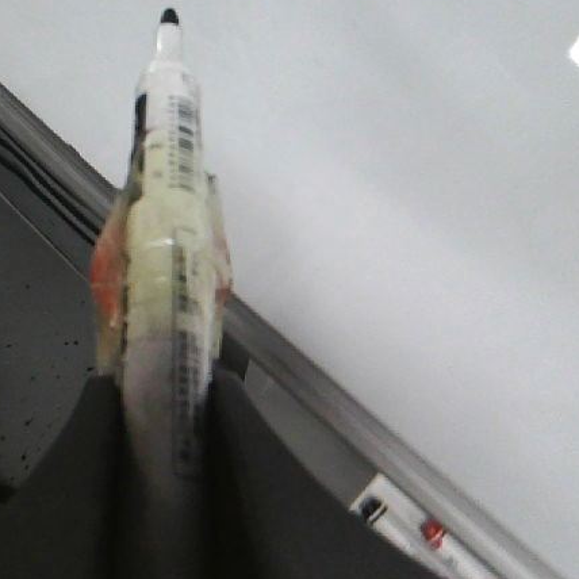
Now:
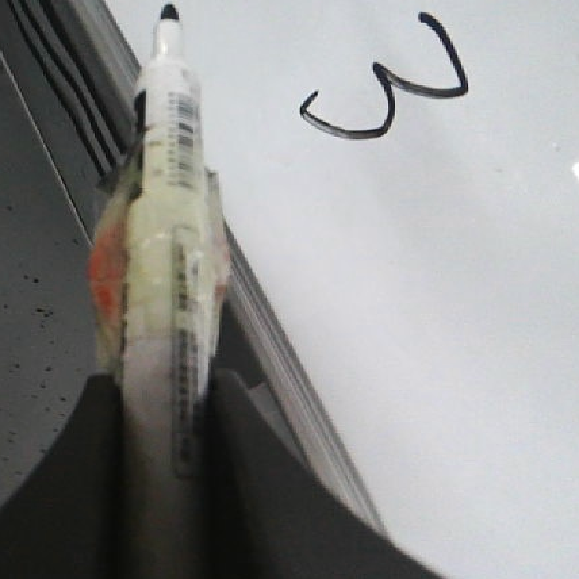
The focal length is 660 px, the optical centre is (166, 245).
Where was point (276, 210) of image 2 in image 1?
hidden
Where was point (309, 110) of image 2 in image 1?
hidden
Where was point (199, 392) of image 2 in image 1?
on the gripper
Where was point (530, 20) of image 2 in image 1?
out of view
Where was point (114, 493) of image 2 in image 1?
on the gripper
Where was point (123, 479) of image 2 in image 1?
on the gripper
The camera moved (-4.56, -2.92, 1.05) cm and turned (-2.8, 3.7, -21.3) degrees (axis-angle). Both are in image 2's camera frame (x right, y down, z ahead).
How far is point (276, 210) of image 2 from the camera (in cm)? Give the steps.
Same point in image 1: hidden, so can't triangulate
Depth ~ 30.2 cm
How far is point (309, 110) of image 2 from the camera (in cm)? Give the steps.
Same point in image 1: hidden, so can't triangulate
Depth ~ 28.7 cm
